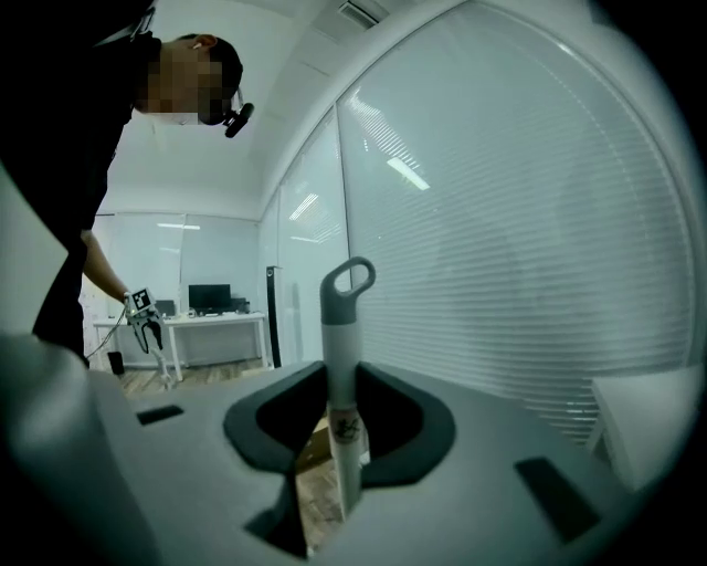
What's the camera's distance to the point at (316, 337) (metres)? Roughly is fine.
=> Approximately 1.07 metres
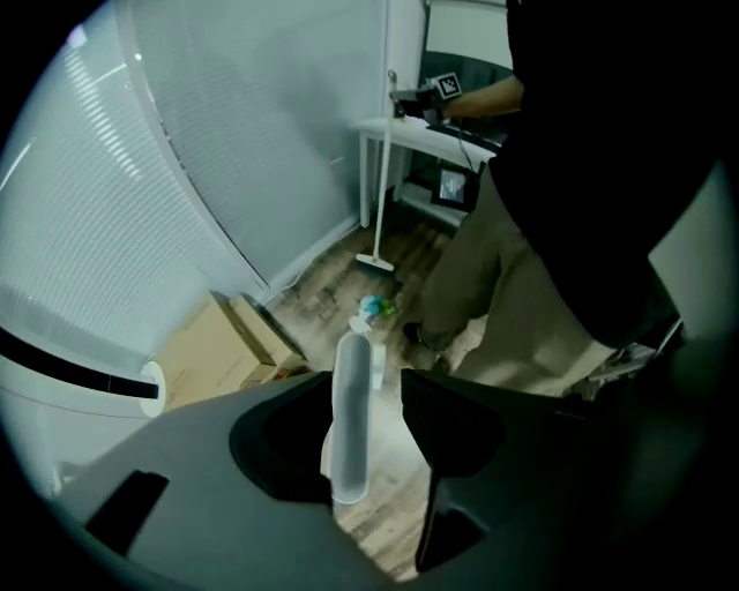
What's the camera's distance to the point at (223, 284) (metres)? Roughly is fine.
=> Approximately 0.69 metres
